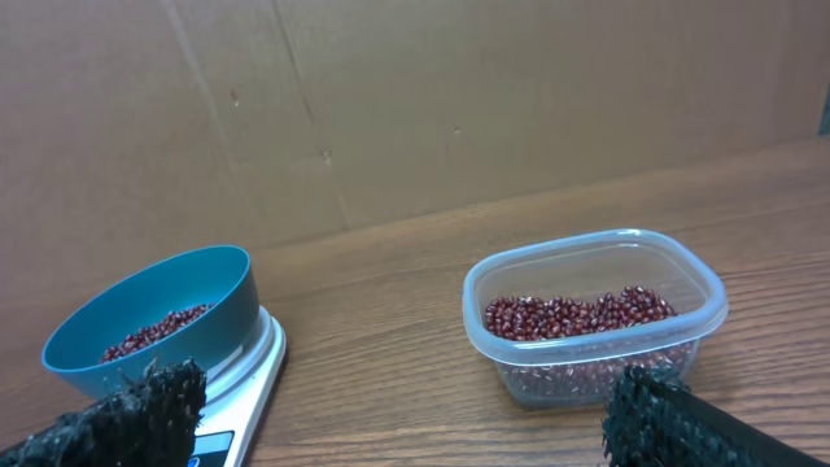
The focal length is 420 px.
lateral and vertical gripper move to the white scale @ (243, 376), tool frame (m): left by 0.14, then down by 0.19
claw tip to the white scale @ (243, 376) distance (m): 0.31
